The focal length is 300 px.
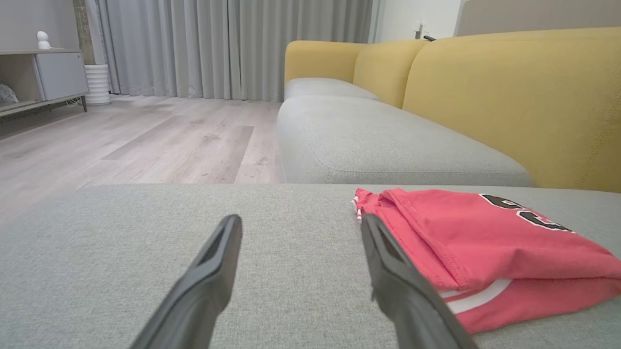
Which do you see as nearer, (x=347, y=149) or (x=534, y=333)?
(x=534, y=333)

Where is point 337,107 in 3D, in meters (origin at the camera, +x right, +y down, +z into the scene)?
(0.102, -0.260, 1.196)

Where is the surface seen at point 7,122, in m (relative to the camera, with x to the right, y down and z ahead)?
(-2.180, -0.382, 2.030)

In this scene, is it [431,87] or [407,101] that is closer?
[431,87]

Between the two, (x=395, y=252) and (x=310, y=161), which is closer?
(x=395, y=252)

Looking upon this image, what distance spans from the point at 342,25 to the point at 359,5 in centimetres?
26.5

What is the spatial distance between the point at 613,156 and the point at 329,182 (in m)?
0.614

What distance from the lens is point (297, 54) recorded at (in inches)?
109.12

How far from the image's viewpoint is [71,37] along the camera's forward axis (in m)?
2.699

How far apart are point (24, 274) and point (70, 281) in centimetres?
5.0

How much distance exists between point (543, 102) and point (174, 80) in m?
3.537

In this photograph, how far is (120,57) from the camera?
330.1cm

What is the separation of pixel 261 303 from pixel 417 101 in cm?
147.7

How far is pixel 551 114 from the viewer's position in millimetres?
755

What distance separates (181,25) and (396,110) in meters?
2.967

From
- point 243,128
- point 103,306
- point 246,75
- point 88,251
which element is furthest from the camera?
point 246,75

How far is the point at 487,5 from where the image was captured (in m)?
1.516

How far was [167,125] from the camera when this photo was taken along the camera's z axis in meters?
2.246

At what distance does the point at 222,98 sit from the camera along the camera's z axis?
3566 millimetres

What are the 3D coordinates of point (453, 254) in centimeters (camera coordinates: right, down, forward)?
(11.4, 6.4, 23.9)

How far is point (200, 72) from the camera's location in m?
3.451

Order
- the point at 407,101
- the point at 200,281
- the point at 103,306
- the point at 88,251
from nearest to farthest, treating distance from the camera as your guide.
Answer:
the point at 200,281
the point at 103,306
the point at 88,251
the point at 407,101

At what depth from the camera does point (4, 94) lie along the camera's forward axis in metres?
1.836
